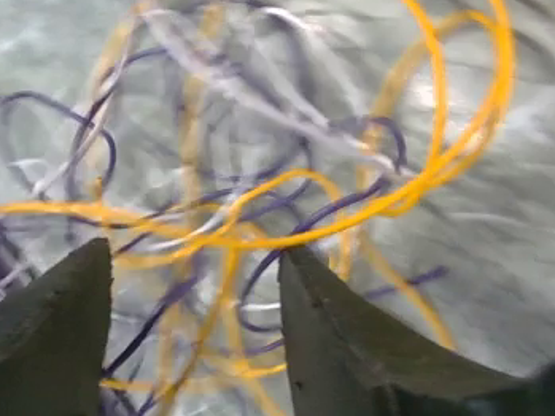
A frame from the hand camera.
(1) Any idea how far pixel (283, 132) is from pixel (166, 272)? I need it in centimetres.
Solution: 8.5
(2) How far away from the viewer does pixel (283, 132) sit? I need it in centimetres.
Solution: 19.9
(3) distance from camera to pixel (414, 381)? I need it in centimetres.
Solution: 7.0
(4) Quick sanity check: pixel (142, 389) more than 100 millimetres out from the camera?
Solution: Yes.
